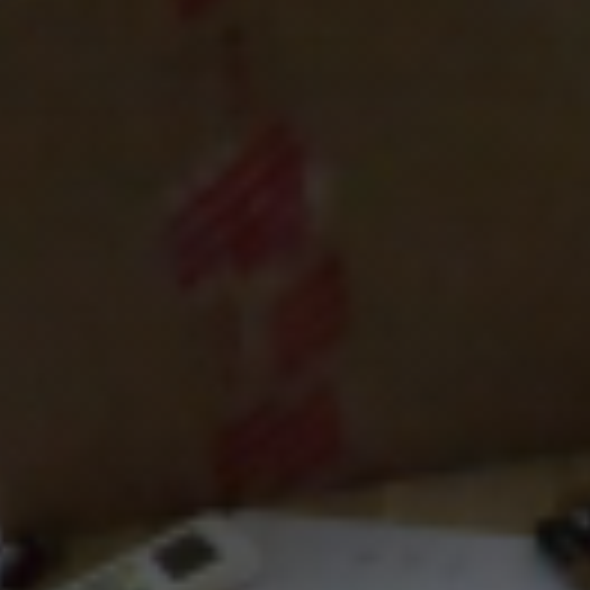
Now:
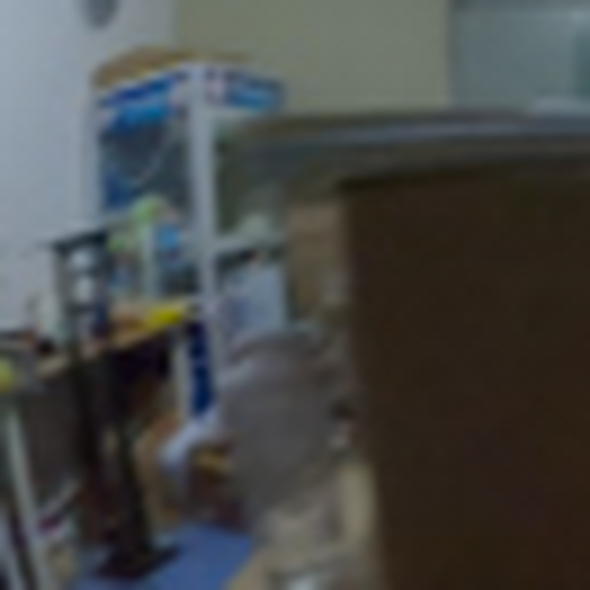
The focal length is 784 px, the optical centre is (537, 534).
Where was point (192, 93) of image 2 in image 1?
hidden
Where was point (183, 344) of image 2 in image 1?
hidden
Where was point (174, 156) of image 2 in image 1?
hidden
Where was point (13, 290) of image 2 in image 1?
out of view
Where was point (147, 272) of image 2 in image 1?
out of view
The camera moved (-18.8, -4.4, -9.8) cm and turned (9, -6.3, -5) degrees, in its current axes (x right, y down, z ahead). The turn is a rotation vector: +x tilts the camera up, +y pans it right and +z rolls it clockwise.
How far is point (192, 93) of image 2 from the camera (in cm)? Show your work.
Match in image 1: hidden, so can't triangulate
Depth by eye ≈ 278.6 cm
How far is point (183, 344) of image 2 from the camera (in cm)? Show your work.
Match in image 1: hidden, so can't triangulate
Depth by eye ≈ 285.3 cm
